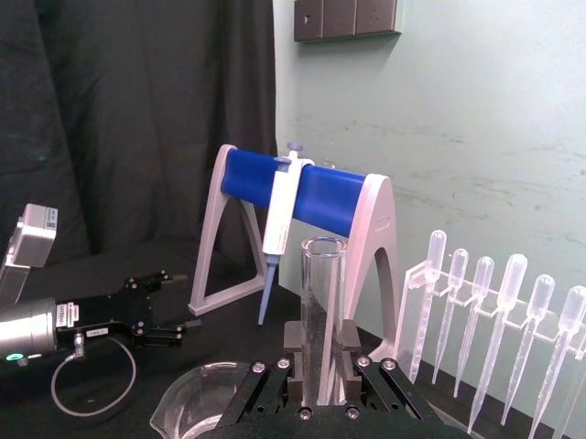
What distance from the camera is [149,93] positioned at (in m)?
0.779

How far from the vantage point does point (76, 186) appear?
2.399 feet

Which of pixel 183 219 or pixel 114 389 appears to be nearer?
pixel 114 389

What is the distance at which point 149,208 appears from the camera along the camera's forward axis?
860 millimetres

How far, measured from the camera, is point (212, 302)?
62.8 centimetres

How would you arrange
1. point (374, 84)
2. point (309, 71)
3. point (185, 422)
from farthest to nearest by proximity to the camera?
1. point (309, 71)
2. point (374, 84)
3. point (185, 422)

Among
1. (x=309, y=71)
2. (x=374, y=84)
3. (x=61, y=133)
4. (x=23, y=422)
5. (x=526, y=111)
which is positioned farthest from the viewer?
(x=309, y=71)

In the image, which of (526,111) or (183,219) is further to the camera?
(183,219)

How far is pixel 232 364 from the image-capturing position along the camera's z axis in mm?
336

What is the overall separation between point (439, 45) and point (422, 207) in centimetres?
31.8

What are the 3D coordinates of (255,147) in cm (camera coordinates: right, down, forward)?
(-9.7, -19.1, 95.1)

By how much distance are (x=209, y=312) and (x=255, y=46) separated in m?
0.627

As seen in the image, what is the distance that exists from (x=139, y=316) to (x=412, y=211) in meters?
0.597

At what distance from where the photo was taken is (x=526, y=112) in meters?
0.601

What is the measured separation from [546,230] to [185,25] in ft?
2.703

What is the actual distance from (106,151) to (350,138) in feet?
1.782

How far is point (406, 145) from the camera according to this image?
2.507ft

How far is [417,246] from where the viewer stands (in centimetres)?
81.1

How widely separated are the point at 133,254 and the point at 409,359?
0.639 m

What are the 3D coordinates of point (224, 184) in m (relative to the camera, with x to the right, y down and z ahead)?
(-0.106, -0.056, 0.565)

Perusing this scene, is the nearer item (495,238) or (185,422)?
(185,422)

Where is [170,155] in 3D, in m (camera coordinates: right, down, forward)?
(-0.287, -0.151, 0.849)

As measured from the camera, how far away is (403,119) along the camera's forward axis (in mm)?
754
